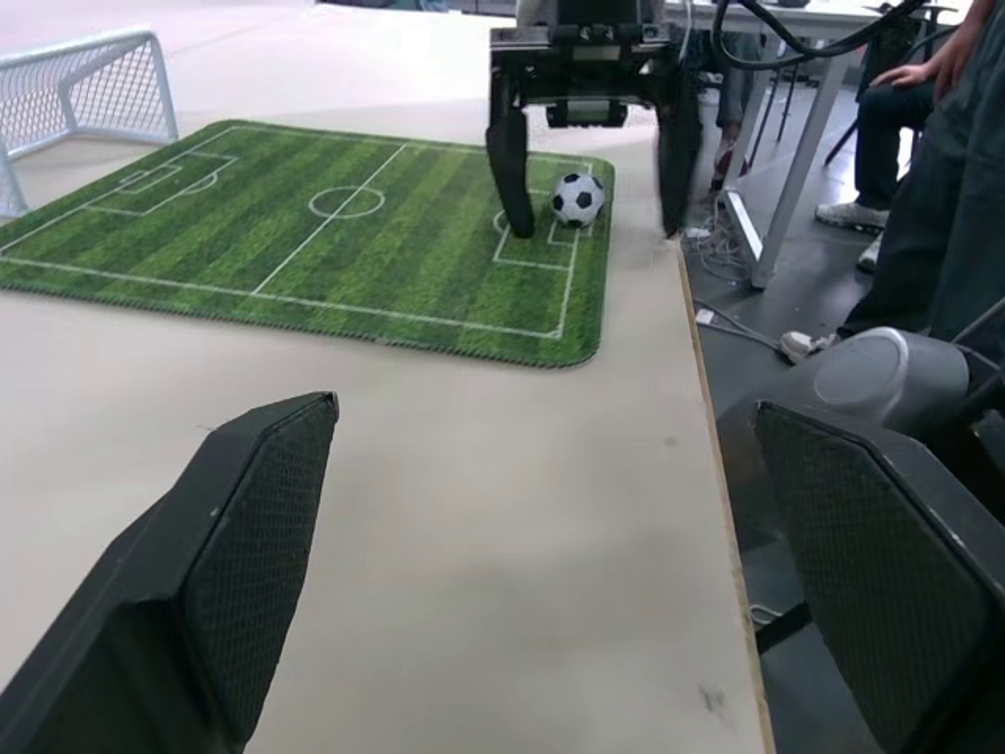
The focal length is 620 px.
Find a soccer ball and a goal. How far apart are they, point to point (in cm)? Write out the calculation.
Soccer ball: at (577, 200), depth ≈ 26.4 cm
Goal: at (40, 109), depth ≈ 32.1 cm
Offset across the image ≈ 28.3 cm
Depth offset = 32.1 − 26.4 = 5.7 cm
Total distance = √(offset across the image² + depth offset²) = √(28.3² + 5.7²) = 28.9 cm
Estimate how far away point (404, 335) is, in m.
0.196
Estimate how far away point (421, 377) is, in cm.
18.2
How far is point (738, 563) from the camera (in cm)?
13.7
